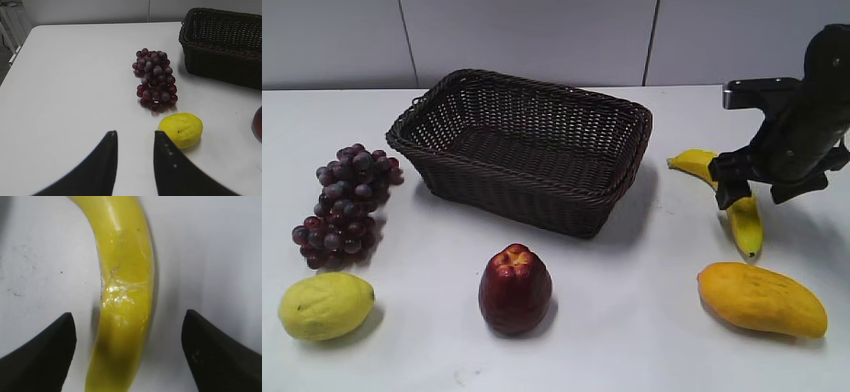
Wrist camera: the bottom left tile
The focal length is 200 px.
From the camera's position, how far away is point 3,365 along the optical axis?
7.0 centimetres

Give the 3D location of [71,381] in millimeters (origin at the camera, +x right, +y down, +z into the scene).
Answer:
(-46, 72, 153)

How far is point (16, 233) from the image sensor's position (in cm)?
13.8

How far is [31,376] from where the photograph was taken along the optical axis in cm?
7.0

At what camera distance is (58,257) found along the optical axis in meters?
0.140

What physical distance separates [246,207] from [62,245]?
12.8cm

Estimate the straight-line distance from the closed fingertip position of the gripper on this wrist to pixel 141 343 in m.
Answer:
0.013

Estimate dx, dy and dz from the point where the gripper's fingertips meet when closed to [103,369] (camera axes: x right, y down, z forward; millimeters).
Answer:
(-16, 25, 0)

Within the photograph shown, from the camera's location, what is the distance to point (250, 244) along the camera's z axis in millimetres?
141

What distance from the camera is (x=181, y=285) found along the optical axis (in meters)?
0.144

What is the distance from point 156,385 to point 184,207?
132 mm

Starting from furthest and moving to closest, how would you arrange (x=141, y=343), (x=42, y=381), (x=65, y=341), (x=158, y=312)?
(x=158, y=312) > (x=141, y=343) > (x=65, y=341) > (x=42, y=381)

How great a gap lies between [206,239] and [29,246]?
12.2 centimetres

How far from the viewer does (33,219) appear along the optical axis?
0.449ft

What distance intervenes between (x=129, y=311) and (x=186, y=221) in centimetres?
7.5

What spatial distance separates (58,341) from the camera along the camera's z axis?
0.096 metres

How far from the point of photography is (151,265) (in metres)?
0.115

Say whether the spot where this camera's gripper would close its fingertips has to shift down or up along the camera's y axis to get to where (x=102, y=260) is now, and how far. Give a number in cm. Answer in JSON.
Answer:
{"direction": "up", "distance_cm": 4.1}

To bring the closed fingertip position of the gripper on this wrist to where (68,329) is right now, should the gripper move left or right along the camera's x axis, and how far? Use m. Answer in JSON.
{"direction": "left", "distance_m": 0.033}

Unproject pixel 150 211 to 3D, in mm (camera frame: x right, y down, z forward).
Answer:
(13, -51, 138)

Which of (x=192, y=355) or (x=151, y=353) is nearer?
(x=192, y=355)

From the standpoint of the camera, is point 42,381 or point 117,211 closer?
point 42,381

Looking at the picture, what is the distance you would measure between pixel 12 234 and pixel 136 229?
89 mm

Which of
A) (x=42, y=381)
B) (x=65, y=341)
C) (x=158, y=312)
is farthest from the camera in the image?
(x=158, y=312)

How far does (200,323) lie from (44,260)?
0.109 meters

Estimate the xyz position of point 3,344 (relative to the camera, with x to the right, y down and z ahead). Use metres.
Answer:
(-0.094, 0.043, 0.148)
